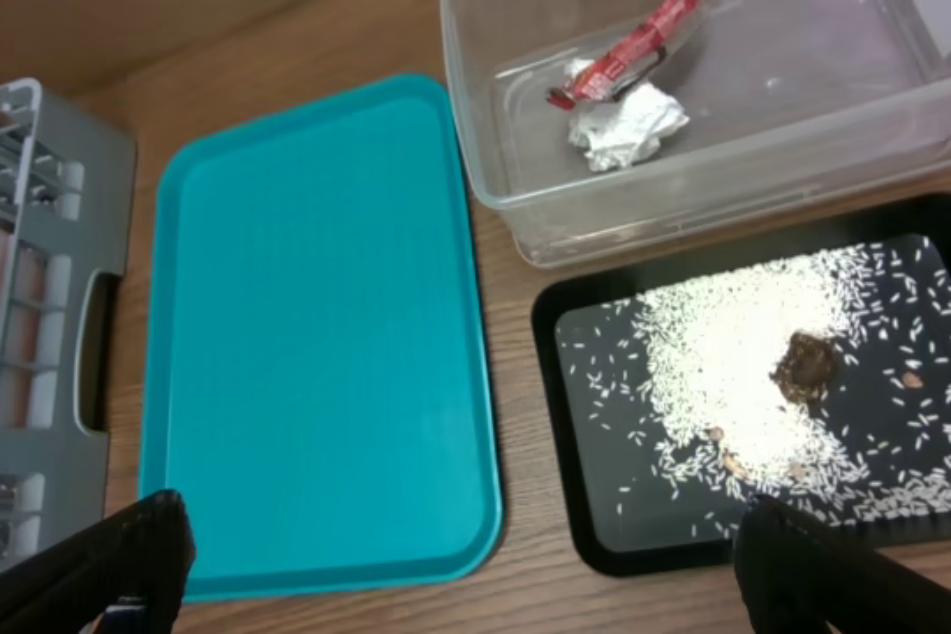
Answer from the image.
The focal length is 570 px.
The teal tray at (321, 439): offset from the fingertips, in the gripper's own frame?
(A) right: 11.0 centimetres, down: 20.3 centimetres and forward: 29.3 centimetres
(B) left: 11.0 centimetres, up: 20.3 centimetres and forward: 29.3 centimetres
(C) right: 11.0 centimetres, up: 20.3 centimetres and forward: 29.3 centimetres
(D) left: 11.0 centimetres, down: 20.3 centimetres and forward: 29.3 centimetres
(D)
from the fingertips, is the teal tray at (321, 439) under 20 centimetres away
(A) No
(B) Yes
(A)
